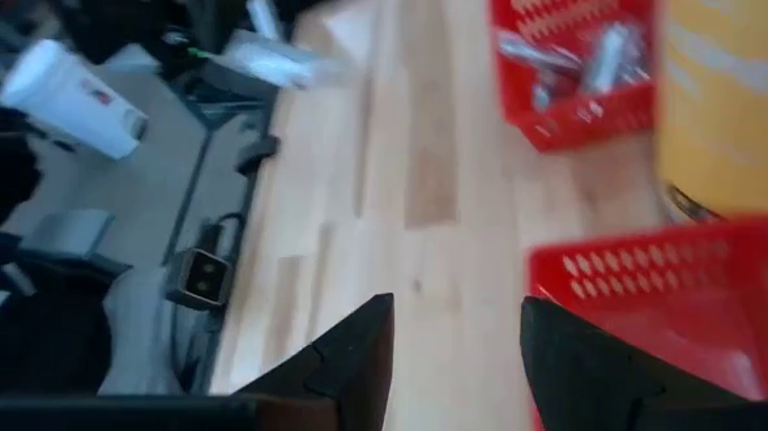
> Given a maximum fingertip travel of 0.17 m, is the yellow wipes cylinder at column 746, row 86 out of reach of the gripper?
no
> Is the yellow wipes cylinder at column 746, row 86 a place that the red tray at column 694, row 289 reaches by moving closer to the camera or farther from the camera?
closer
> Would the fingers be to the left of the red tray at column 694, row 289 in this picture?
yes
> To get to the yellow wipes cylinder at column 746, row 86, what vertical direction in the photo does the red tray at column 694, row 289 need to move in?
up
